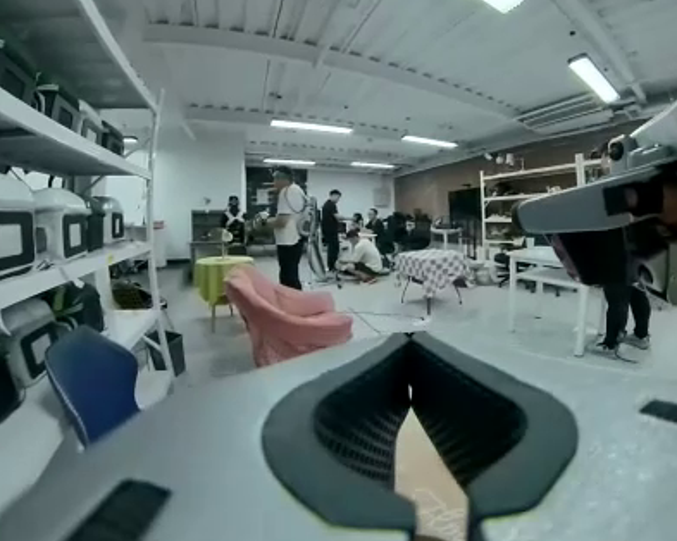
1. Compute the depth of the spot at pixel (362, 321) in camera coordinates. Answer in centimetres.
Approximately 297.3 cm
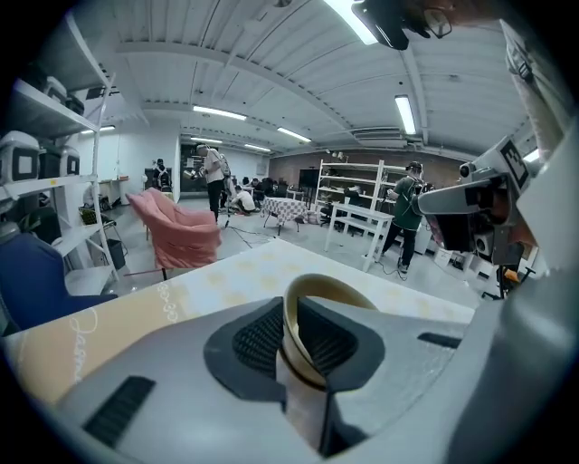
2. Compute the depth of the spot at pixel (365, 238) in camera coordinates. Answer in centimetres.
Approximately 314.3 cm
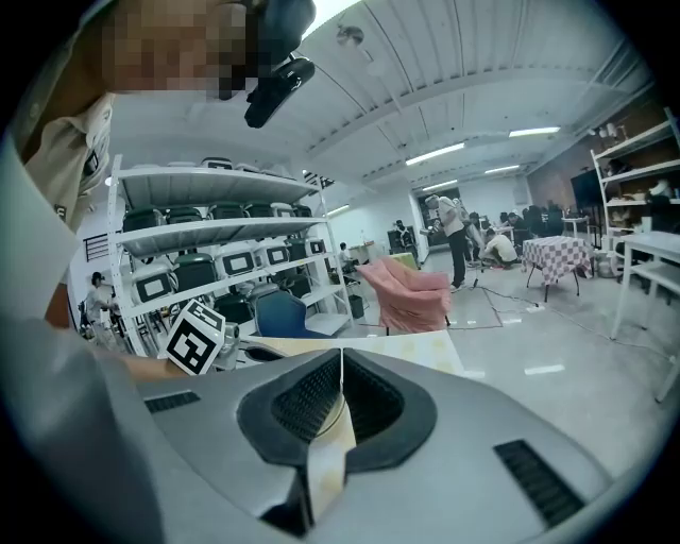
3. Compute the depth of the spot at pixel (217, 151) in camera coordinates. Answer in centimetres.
Approximately 150.3 cm
